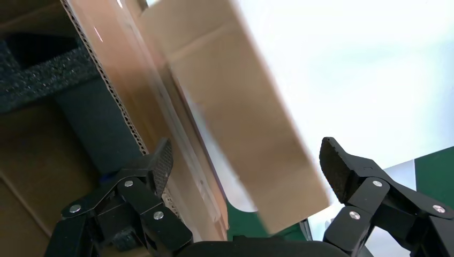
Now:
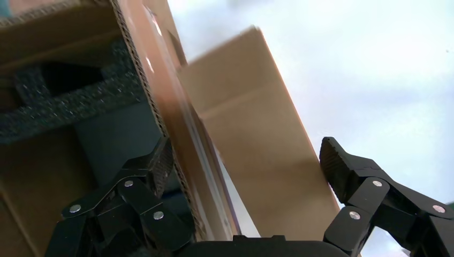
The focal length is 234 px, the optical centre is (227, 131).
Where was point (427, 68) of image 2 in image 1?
[406, 21]
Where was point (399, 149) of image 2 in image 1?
[375, 107]
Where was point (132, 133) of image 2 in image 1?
[113, 102]
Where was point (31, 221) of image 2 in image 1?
[27, 189]
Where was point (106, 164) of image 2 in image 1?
[92, 133]
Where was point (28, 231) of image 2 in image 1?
[26, 197]
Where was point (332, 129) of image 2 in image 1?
[309, 89]
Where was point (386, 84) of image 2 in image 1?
[363, 40]
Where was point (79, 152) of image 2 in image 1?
[65, 124]
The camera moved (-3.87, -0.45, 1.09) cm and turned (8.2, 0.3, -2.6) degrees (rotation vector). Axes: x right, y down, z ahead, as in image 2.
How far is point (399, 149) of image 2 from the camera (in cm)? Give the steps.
Match in image 1: (375, 107)
Lens distortion: small
Corrected for the turn = (375, 107) rotated by (-8.2, -0.3, 2.6) degrees = (373, 147)
Shift in x = 373 − 399 = -26 px
Pixels from centre = 373 − 227 = 146 px
Depth = (focal length × move right − pixels from centre × move ahead) / shift = (234 × (-3.87) − 146 × 1.09) / (-26) = (-905.58 − 159.14) / (-26) = -1064.72 / (-26) = 41.0 cm
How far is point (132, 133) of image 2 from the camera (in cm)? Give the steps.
Match in image 1: (113, 102)
Lens distortion: small
Corrected for the turn = (113, 102) rotated by (-8.2, -0.3, 2.6) degrees = (113, 130)
Shift in x = 113 − 132 = -19 px
Pixels from centre = 113 − 227 = -114 px
Depth = (focal length × move right − pixels from centre × move ahead) / shift = (234 × (-3.87) − (-114) × 1.09) / (-19) = (-905.58 − (-124.26)) / (-19) = -781.32 / (-19) = 41.1 cm
